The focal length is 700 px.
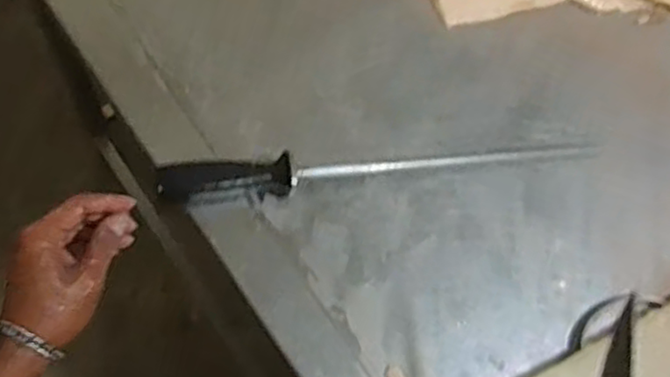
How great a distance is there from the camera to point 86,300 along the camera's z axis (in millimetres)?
467

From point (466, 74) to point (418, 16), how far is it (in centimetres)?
7.5

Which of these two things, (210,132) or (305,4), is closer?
(210,132)

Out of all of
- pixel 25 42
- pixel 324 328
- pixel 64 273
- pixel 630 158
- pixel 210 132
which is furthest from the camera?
pixel 25 42

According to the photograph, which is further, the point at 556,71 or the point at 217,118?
the point at 556,71

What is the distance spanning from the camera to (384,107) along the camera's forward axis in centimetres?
67.1

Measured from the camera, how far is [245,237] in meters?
0.593

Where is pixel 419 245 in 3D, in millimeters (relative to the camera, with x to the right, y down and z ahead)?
(74, 51, 635)

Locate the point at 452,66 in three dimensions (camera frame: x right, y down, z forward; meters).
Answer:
(0.110, -0.115, 0.694)

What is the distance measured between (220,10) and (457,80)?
237mm

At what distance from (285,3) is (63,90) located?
0.797 metres

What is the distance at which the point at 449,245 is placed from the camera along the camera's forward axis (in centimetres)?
63.8

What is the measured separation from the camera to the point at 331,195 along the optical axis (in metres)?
0.636

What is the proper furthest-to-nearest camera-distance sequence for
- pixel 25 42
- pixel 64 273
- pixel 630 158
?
pixel 25 42 → pixel 630 158 → pixel 64 273

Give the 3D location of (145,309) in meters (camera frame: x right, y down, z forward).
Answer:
(-0.367, 0.235, 1.303)

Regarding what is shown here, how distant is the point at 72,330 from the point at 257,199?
0.215m

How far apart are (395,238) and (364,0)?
242mm

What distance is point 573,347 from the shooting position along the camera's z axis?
0.618m

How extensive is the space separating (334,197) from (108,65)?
0.792 feet

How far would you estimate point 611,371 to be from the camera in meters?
0.452

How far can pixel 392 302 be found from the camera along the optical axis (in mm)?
613

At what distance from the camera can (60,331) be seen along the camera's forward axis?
0.456m
